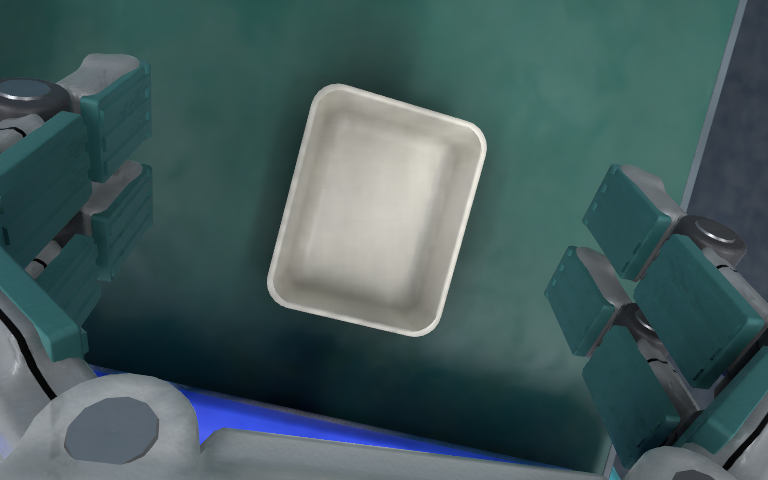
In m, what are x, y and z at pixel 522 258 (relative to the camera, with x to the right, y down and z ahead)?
(0.072, 0.010, 0.275)

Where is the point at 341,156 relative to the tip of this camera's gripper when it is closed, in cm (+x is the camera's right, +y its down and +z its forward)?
(-1.8, -2.7, 10.7)

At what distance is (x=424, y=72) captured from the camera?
25.9 cm

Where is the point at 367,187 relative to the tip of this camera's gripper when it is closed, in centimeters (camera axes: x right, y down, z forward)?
(-0.6, -1.2, 11.0)

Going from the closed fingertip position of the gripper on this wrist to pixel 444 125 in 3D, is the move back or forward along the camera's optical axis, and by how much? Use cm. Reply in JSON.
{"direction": "forward", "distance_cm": 9.0}

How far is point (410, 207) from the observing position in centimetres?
26.2

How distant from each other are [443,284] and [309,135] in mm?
89

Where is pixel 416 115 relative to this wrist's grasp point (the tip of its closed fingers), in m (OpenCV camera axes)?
(0.017, -0.042, 0.086)

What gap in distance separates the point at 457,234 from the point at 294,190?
0.246 feet

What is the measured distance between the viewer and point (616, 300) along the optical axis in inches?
5.46

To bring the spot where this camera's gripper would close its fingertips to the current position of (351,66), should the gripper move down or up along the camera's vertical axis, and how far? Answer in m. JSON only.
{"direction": "up", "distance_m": 0.070}

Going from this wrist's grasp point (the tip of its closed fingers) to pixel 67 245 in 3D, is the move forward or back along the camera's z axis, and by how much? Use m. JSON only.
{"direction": "back", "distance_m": 0.039}

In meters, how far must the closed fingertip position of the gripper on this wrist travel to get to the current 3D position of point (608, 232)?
0.063

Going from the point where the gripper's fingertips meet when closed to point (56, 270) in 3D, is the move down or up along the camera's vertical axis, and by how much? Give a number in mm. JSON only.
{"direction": "down", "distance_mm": 19}

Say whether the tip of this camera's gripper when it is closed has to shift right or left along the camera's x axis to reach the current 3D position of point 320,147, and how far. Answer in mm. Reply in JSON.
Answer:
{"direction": "left", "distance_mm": 28}

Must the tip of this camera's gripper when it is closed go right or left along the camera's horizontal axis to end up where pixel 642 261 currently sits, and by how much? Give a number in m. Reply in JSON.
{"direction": "right", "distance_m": 0.065}

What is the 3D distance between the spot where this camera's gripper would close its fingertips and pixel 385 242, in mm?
114

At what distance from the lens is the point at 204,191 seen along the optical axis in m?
0.251

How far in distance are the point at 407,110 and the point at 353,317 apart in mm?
94

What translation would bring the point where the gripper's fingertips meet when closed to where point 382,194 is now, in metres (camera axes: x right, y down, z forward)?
(0.002, -0.009, 0.111)
